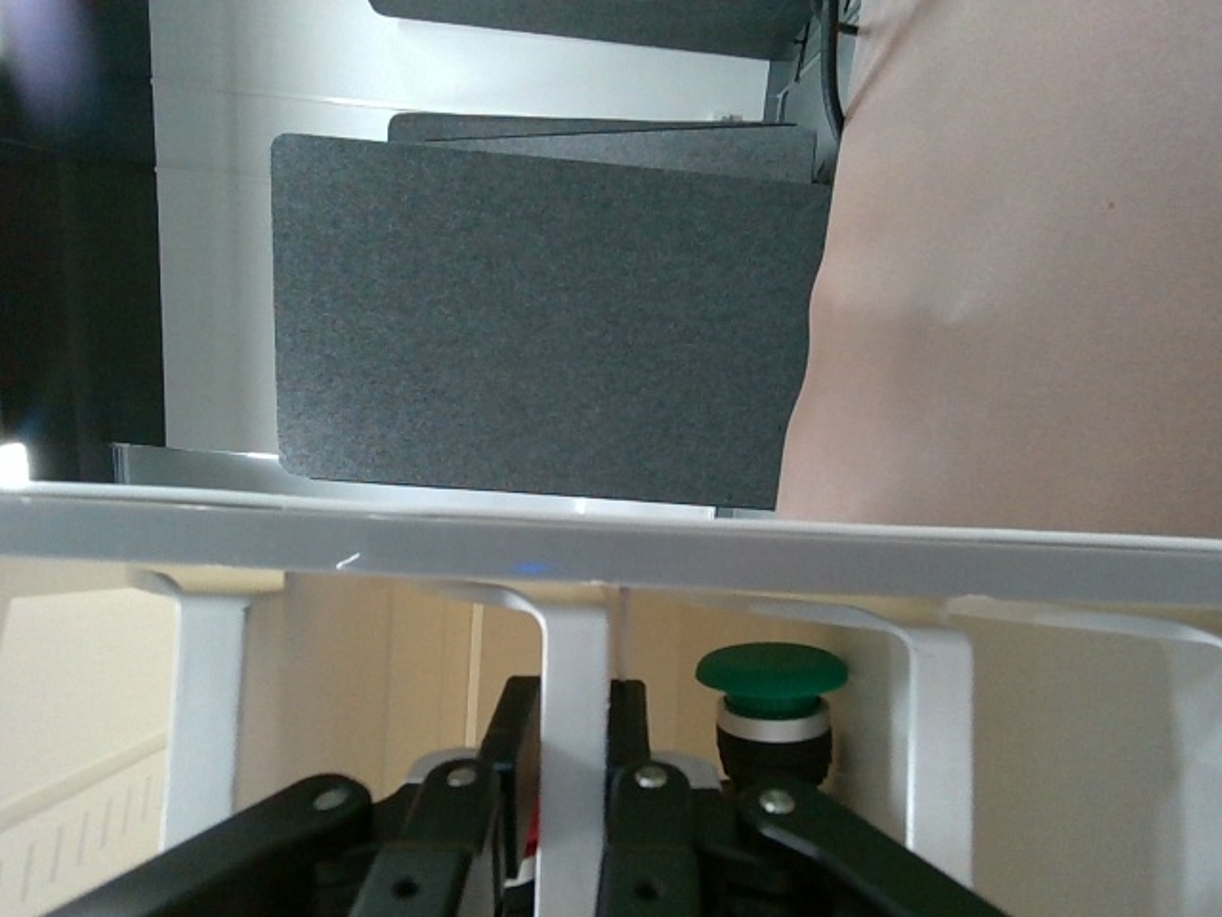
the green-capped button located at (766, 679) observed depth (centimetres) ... 18
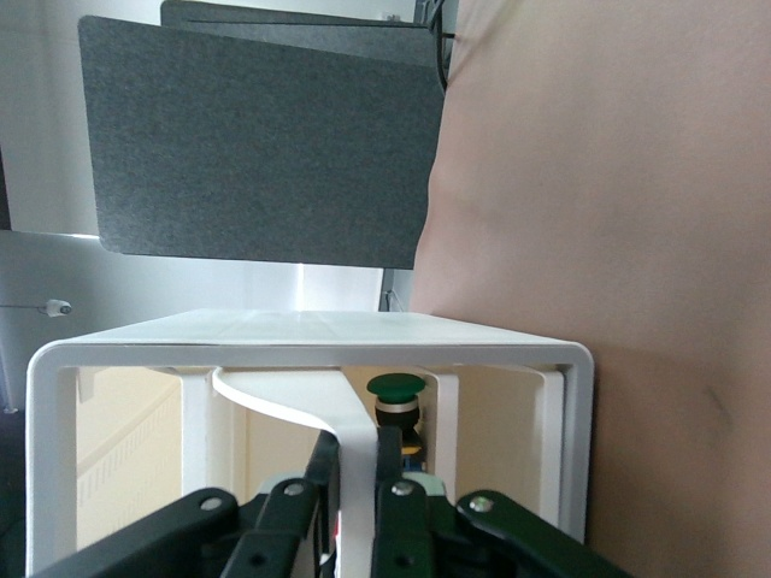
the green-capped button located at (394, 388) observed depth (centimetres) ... 30
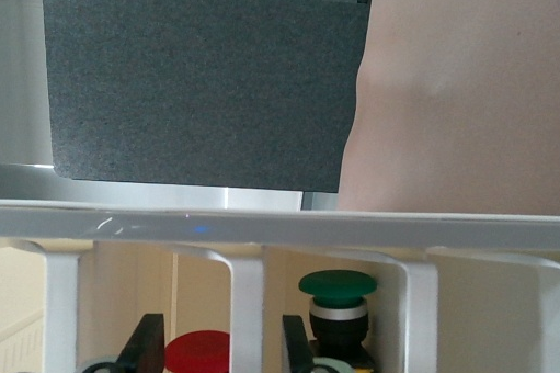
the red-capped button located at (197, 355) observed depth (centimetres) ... 20
